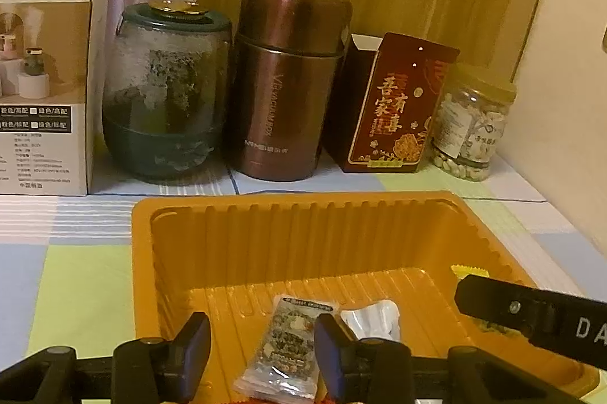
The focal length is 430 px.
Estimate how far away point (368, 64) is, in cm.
41.8
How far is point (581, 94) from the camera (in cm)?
46.6
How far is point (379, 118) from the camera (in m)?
0.453
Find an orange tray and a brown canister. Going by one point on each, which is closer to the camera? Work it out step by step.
Orange tray: at (219, 257), depth ≈ 30.8 cm
Brown canister: at (292, 31), depth ≈ 37.0 cm
Compare the depths: 30.8 < 37.0
Closer to the camera: orange tray
